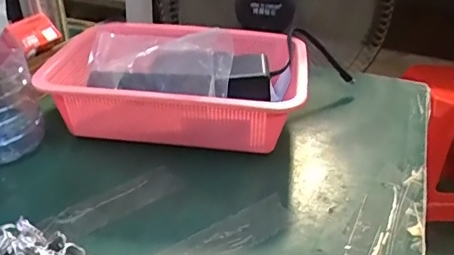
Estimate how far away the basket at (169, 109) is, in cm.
59.4
